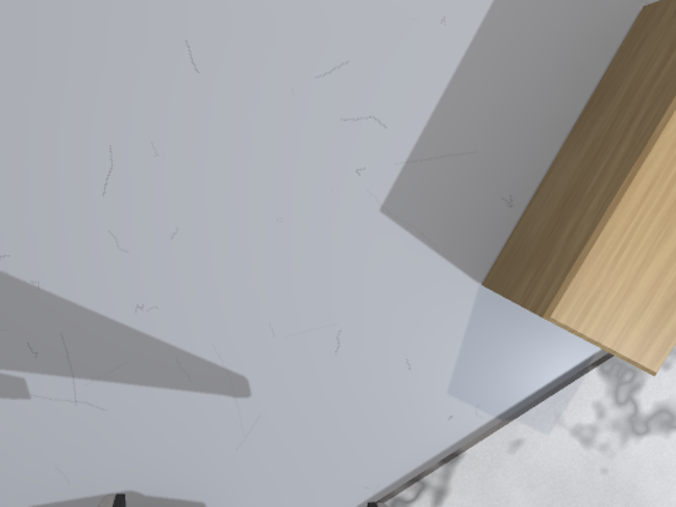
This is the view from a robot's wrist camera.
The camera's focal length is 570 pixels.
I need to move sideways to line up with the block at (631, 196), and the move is 9.2 centimetres to the right.
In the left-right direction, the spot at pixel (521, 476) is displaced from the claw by 8.9 centimetres to the right.
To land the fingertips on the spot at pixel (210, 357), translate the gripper 1.2 centimetres to the left, 1.9 centimetres up and 3.9 centimetres forward.
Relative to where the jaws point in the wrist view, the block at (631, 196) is 7.7 centimetres up.
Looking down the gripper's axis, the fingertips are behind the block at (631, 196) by 2.2 centimetres.
